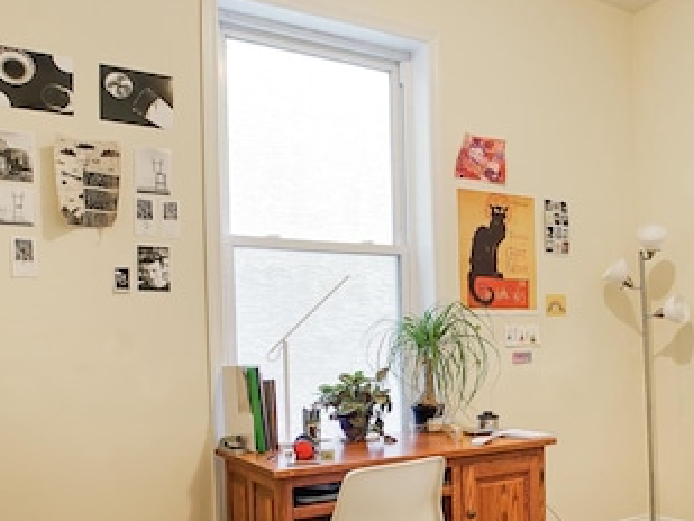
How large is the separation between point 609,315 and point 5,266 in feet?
9.25

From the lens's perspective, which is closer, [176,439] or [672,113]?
[176,439]

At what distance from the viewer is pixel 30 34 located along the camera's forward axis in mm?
2712

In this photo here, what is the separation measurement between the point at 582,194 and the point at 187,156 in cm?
206

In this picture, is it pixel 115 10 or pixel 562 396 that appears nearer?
pixel 115 10

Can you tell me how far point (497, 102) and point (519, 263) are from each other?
2.67ft

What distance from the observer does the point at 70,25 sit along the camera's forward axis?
2770 mm

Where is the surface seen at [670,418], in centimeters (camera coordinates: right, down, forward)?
(178, 87, 366)

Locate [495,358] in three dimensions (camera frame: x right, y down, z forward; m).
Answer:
(0.73, 0.48, 3.39)

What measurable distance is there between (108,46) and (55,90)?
0.26 meters

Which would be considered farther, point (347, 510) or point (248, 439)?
point (248, 439)

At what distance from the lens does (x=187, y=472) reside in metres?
2.75

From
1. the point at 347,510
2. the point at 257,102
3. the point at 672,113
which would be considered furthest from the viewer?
the point at 672,113

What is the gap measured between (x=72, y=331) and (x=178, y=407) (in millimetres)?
453

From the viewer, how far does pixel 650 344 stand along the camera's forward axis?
376cm

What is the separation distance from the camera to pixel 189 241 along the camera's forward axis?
2.85 metres

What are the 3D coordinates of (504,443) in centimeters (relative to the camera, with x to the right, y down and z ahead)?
(60, 69, 260)

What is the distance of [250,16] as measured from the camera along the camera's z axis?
3188 mm

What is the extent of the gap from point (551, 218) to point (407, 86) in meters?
0.99

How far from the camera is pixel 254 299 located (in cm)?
305

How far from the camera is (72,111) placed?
2.74 metres

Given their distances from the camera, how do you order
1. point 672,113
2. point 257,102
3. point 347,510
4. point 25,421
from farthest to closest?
point 672,113 > point 257,102 > point 25,421 > point 347,510

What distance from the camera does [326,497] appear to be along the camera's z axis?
2.36m
